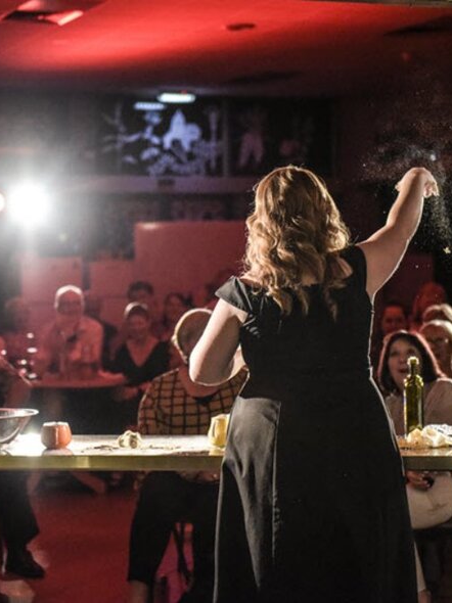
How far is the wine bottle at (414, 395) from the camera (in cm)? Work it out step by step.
Endpoints: (412, 356), (410, 432)
True span ≈ 26.3 cm
Apparent span = sqrt((412 - 410)^2 + (432 - 356)^2) = 76 px
Focal length ≈ 1230 px
Depth = focal length * true span / apparent span = 1230 * 26.3 / 76 = 425.6 cm
